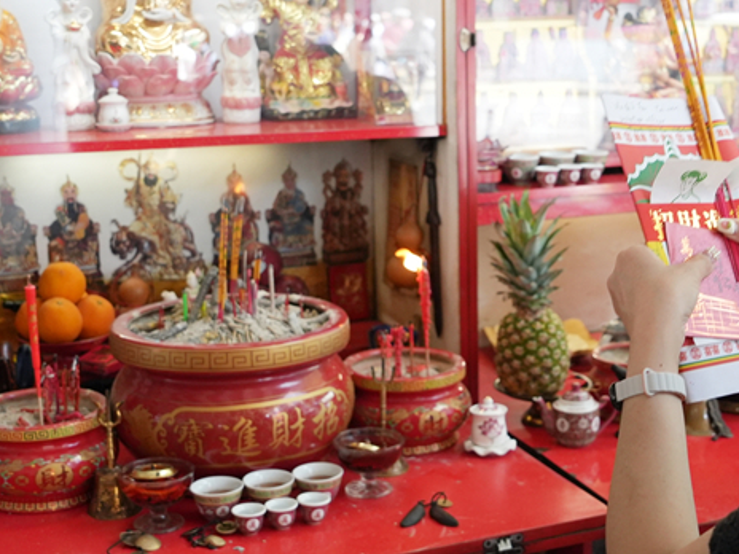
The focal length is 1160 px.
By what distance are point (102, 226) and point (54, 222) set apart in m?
0.11

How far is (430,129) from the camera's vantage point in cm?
255

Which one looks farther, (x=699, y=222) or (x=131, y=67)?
(x=131, y=67)

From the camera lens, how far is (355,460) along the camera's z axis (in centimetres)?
227

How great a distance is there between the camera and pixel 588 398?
8.17ft

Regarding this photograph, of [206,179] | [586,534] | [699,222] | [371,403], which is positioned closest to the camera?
[699,222]

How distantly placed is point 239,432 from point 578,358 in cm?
101

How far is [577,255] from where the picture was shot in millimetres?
3243

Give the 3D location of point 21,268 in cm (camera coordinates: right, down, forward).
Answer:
(-80, -2, 275)

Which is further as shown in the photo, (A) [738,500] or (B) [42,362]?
(B) [42,362]

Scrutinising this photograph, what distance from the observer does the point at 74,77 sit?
8.55ft

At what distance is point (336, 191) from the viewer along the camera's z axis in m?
3.00

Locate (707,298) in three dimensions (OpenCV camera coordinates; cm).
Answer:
(40, 3, 133)

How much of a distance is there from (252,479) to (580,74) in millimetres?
1568

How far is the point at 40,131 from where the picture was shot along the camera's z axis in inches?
98.1

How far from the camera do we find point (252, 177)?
293 centimetres

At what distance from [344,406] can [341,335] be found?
0.48ft

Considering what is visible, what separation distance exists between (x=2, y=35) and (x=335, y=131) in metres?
0.73

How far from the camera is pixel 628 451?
1072mm

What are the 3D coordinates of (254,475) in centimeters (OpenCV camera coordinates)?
(-21, 37, 219)

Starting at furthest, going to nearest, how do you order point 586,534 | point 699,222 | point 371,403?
1. point 371,403
2. point 586,534
3. point 699,222

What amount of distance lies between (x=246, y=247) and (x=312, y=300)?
0.47 metres
